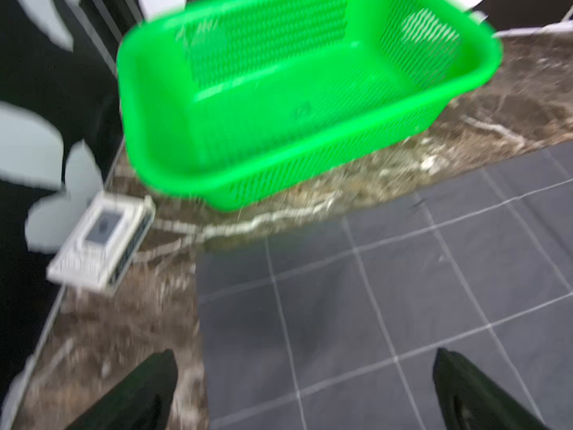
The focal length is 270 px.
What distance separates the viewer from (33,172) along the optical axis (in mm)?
320

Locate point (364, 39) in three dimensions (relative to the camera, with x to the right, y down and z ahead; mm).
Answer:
(128, -265, 421)

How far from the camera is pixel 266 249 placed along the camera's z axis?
0.28 metres

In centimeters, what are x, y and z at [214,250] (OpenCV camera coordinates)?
(-7.5, 3.5, 29.2)

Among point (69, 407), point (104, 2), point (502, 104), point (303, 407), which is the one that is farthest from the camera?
point (104, 2)

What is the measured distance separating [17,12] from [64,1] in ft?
0.25

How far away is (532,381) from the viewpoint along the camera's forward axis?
0.20 m

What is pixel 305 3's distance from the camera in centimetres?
37.7

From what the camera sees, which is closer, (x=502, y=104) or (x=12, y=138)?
(x=12, y=138)

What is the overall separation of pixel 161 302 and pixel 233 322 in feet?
0.25

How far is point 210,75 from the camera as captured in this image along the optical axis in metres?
0.40

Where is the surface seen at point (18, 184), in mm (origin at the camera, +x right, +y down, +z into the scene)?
(-280, -30, 305)

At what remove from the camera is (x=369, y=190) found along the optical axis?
0.30 metres

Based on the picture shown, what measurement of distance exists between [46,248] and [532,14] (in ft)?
2.52

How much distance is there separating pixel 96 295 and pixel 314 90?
1.154 feet

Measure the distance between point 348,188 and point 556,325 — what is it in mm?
223

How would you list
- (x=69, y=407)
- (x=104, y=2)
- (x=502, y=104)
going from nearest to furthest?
(x=69, y=407) → (x=502, y=104) → (x=104, y=2)

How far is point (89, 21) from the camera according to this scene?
0.40 metres

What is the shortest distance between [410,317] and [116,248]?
0.29 meters

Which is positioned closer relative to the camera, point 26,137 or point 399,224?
point 399,224

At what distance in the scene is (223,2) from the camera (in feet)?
1.15

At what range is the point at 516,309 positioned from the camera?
226 mm

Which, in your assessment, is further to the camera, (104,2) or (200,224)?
(104,2)
